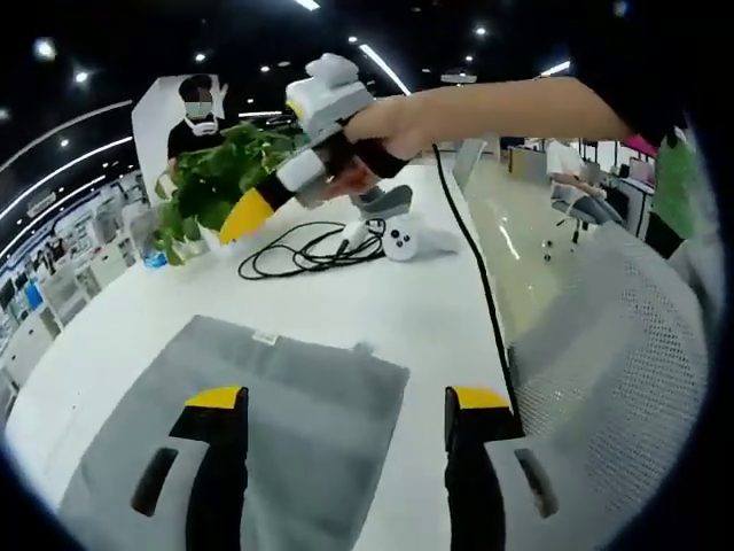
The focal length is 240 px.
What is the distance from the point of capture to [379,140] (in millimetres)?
199

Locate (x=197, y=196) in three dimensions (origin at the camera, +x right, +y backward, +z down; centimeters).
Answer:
(-33.2, -40.7, -16.9)

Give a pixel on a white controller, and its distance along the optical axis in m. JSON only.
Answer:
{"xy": [400, 240], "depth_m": 0.401}

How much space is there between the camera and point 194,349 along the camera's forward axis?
281 mm

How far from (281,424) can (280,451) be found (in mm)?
29

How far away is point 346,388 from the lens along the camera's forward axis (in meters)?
0.219

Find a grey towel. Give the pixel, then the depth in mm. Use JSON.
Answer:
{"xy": [270, 431], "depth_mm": 183}

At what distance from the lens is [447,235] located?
40.6cm

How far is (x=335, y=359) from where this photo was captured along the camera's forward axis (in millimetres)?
251

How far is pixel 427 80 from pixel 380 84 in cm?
122.9

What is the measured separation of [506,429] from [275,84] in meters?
5.349

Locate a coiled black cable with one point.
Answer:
(310, 248)

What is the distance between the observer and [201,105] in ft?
3.178

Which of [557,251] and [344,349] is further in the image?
[557,251]

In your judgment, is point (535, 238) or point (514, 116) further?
point (535, 238)

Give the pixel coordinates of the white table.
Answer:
[127,316]

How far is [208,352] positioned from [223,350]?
2.6cm

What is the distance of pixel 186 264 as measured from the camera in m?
0.552

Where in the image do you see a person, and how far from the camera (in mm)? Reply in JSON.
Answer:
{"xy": [197, 115], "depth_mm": 997}

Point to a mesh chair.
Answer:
(619, 379)

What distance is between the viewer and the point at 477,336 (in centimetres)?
24.7

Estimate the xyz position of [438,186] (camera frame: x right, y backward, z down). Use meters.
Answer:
(0.305, -0.830, -0.342)

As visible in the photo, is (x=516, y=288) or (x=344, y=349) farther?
(x=516, y=288)
